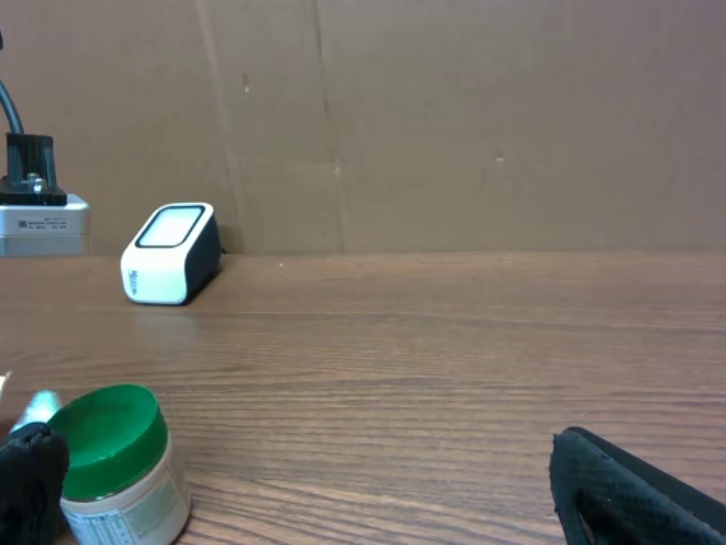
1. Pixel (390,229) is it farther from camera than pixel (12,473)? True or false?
true
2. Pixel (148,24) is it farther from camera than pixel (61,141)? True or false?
false
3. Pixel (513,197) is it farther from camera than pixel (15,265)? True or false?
false
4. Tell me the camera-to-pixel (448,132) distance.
57.2 centimetres
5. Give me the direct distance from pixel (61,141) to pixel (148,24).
23.7 centimetres
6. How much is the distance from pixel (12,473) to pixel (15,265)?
84.0 centimetres
